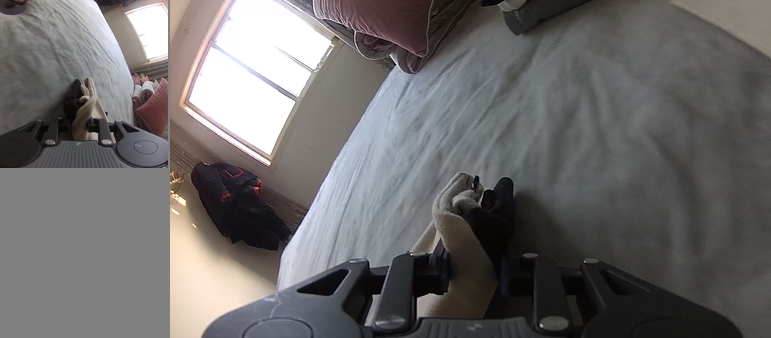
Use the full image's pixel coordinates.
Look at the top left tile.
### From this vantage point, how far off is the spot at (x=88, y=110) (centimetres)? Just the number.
11.5

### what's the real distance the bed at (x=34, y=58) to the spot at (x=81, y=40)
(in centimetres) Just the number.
21.7

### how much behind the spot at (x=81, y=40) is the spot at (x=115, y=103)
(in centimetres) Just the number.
11.2

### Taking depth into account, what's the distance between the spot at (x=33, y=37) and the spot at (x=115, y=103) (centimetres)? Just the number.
41.2

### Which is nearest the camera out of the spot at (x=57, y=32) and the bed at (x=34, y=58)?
bed at (x=34, y=58)

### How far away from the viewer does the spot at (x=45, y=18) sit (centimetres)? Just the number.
20.1

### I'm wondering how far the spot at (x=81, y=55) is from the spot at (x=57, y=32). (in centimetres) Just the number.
10.1

